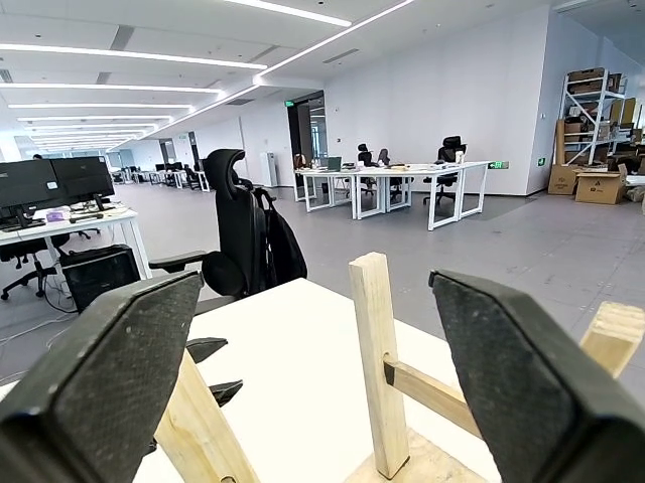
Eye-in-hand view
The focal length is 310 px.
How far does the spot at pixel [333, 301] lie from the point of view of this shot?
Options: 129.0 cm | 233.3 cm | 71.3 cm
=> 71.3 cm
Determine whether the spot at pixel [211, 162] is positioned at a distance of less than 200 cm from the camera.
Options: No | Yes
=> Yes
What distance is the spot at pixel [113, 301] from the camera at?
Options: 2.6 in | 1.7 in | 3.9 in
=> 2.6 in
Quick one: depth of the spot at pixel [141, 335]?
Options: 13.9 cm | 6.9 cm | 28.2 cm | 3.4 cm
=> 6.9 cm
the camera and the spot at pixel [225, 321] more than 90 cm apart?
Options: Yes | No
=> No
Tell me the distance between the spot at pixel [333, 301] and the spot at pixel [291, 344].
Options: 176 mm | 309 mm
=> 176 mm
